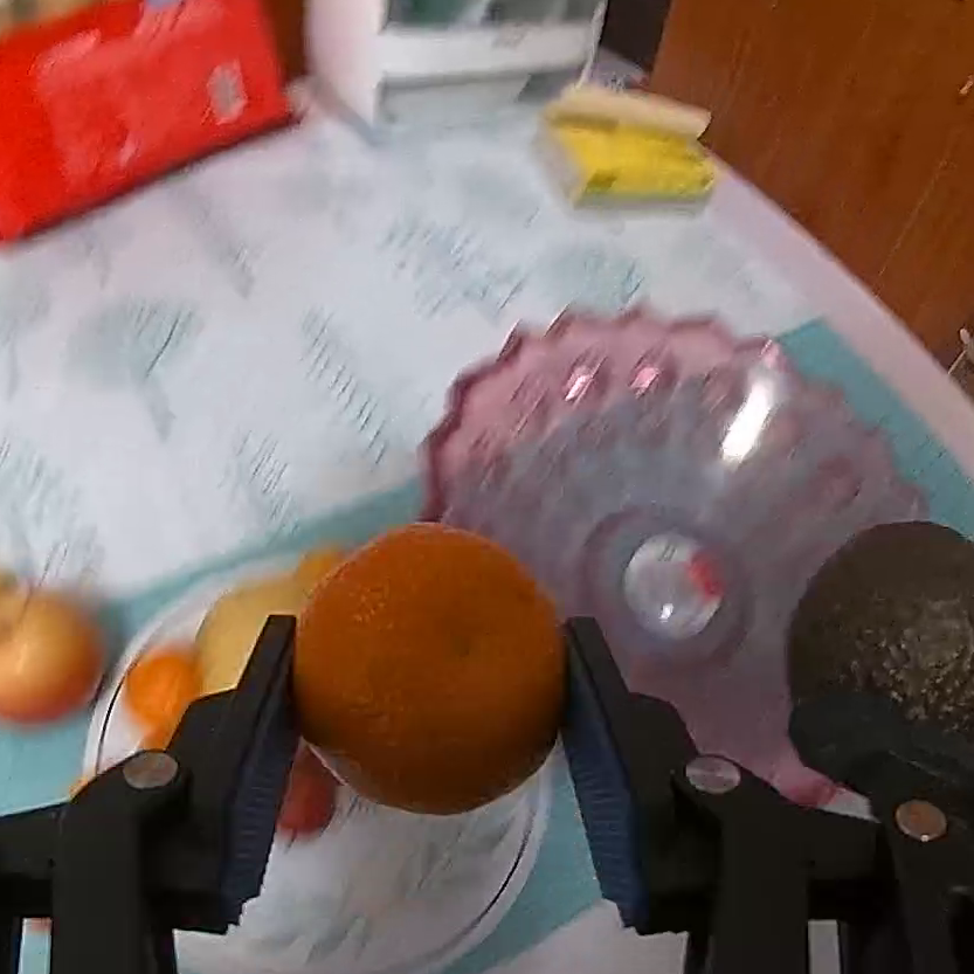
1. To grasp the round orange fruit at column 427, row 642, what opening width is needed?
40 mm.
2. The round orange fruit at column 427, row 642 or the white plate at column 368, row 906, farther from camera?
The white plate.
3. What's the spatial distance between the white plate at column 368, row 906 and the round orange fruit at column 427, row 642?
222 mm.
